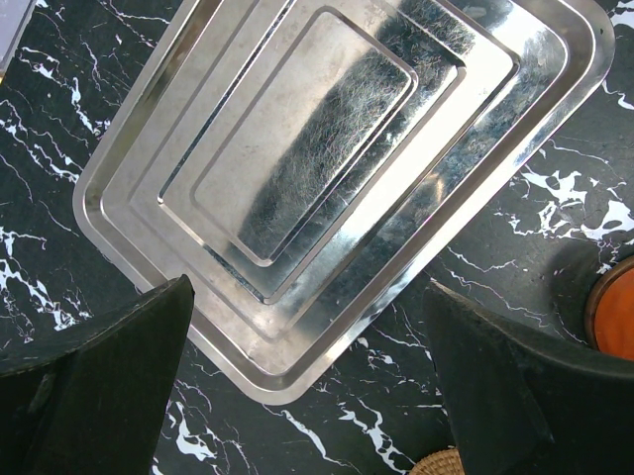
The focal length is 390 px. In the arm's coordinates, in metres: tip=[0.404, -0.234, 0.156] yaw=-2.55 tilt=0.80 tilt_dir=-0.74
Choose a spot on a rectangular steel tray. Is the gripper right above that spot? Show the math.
Rectangular steel tray: at (298, 148)
Spot straight below the gripper: (355, 248)
Error right in the picture ≈ -0.042 m
Error up in the picture ≈ 0.072 m
Picture right, in the arm's axes = (cos(yaw), sin(yaw)) = (cos(-2.55), sin(-2.55)) = (-0.830, -0.558)
Picture up, in the arm's axes = (-sin(yaw), cos(yaw)) = (0.558, -0.830)
Move = error right · picture right + error up · picture up = -0.042 · (-0.830, -0.558) + 0.072 · (0.558, -0.830) = (0.075, -0.036) m
New position = tip + move = (0.404, -0.234) + (0.075, -0.036) = (0.479, -0.270) m
Length of the move = √(0.075² + (-0.036)²) = 0.083 m
Lined up (within 0.02 m)? 0.083 ≥ 0.02, so no
